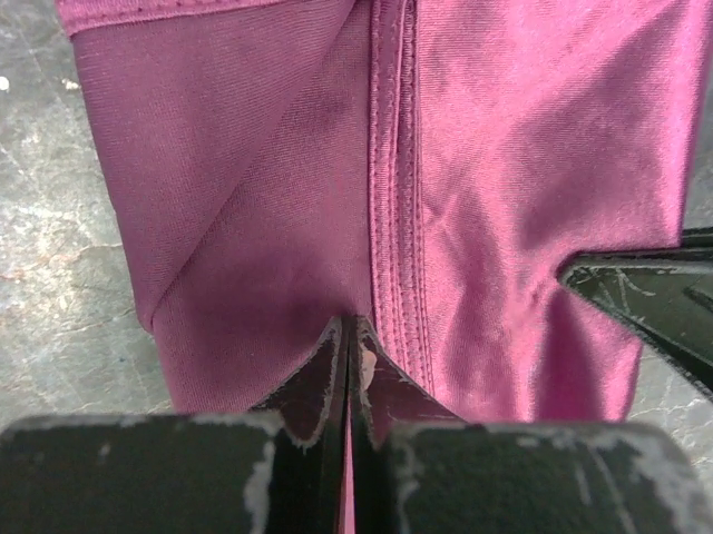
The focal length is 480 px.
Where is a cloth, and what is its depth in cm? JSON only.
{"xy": [372, 155], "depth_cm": 13.9}
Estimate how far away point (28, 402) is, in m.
0.130
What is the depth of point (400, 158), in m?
0.141
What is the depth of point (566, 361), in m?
0.174
